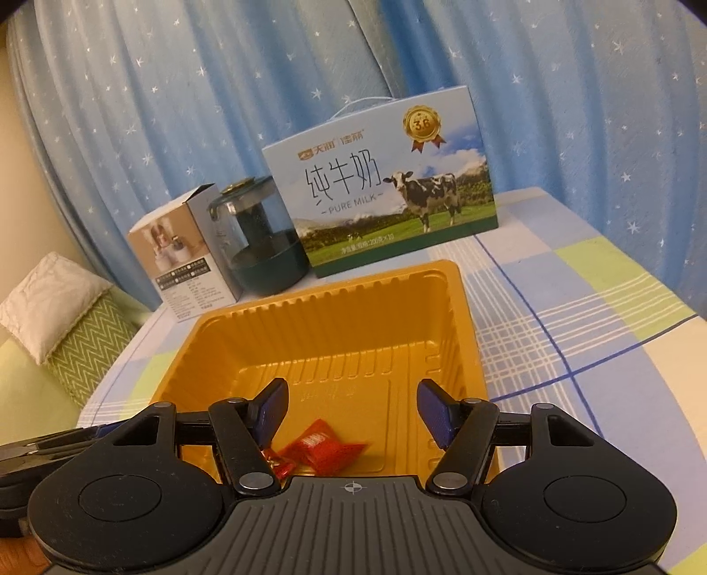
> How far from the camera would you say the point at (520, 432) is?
Approx. 8.0 cm
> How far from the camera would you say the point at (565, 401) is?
Approx. 19.9 cm
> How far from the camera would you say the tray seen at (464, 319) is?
Approx. 21.2 cm
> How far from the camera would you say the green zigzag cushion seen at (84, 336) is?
Approx. 88.5 cm
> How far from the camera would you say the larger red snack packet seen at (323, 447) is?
Approx. 21.2 cm
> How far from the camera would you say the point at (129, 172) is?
Approx. 89.0 cm
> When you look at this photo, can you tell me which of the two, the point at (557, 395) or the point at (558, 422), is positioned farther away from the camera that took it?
The point at (557, 395)
